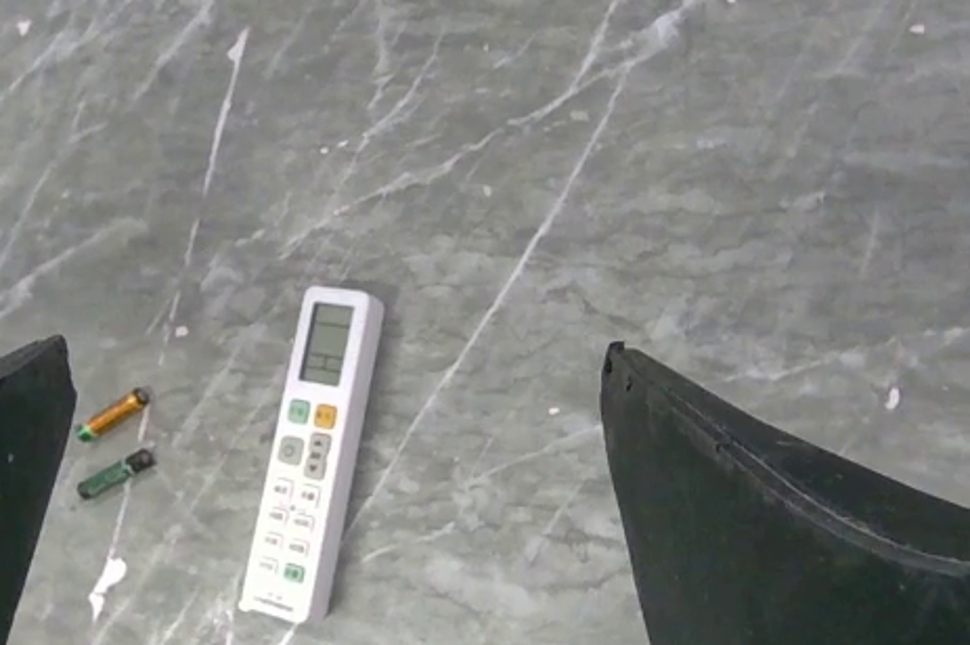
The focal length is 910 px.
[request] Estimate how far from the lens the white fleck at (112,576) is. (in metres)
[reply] 0.461 metres
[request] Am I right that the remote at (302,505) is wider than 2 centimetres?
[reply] yep
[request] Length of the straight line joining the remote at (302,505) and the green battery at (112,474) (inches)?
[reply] 4.8 inches
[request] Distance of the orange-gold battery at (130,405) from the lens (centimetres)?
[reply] 47.5 centimetres
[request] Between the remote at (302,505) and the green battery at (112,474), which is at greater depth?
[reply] the green battery
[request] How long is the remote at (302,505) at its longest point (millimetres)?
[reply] 149 millimetres
